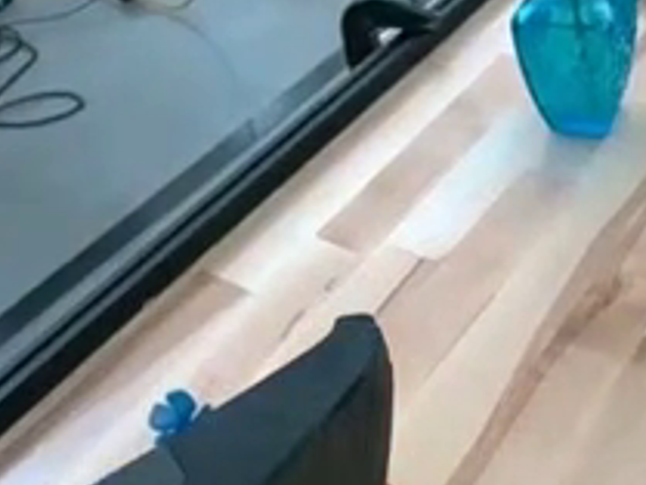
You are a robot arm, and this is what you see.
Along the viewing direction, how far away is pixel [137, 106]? 2.44 metres
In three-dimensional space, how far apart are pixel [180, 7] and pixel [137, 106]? 0.43 metres
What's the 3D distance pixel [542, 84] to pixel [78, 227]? 1.64 metres
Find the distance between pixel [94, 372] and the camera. 0.59 metres
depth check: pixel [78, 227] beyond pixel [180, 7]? no
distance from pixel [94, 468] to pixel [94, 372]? 0.07 metres
